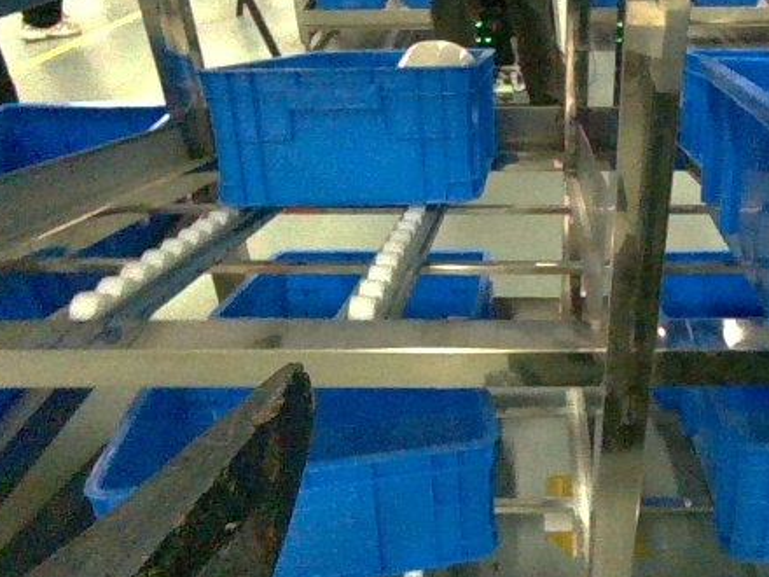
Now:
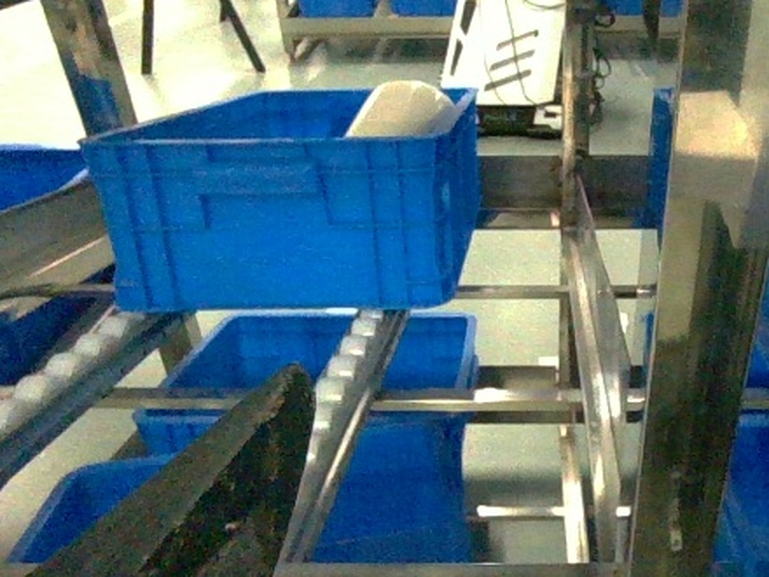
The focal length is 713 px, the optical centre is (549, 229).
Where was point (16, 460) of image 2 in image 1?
[169, 291]
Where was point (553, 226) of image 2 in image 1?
[556, 168]
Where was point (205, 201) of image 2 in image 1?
[292, 117]
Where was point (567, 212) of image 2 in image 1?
[569, 155]
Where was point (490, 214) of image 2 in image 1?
[504, 157]
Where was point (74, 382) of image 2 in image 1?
[198, 247]
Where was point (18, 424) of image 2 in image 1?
[168, 267]
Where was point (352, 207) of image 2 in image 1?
[404, 122]
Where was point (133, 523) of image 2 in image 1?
on the gripper
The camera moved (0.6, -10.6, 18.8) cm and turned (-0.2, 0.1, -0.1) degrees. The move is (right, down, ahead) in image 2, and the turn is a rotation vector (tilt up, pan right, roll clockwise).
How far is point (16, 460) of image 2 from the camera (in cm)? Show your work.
Same point in image 1: (169, 291)
Lens distortion: small
With the camera's turn undone = (169, 291) rotated by (0.2, -0.1, 0.1) degrees = (167, 288)
Disparity in y = 288 − 460 = -172 px
Pixels from centre = 288 − 229 = 59 px
Depth = (focal length × move down − pixels from centre × move ahead) ÷ disparity = (713 × (-10.6) − 59 × 18.8) ÷ (-172) = (-7557.8 − 1109.2) ÷ (-172) = -8667 ÷ (-172) = 50.4 cm
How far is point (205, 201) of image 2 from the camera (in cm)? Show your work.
Same point in image 1: (292, 117)
Lens distortion: small
With the camera's turn undone = (292, 117) rotated by (0.2, -0.1, 0.1) degrees = (291, 114)
Disparity in y = 114 − 201 = -87 px
Pixels from centre = 114 − 229 = -115 px
Depth = (focal length × move down − pixels from centre × move ahead) ÷ disparity = (713 × (-10.6) − (-115) × 18.8) ÷ (-87) = (-7557.8 − (-2162)) ÷ (-87) = -5395.8 ÷ (-87) = 62.0 cm
